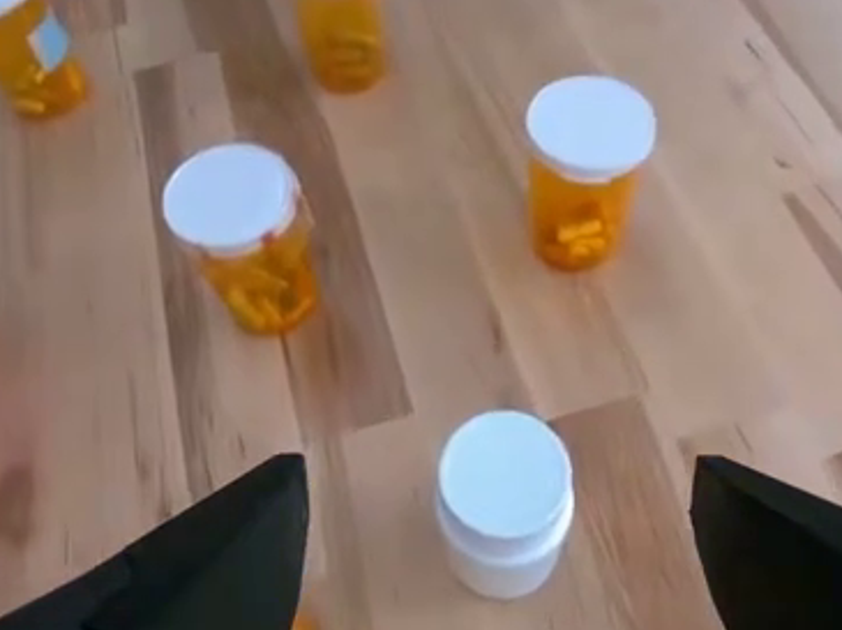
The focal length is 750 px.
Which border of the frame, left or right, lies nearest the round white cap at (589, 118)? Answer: right
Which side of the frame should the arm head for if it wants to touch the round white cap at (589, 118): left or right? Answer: right
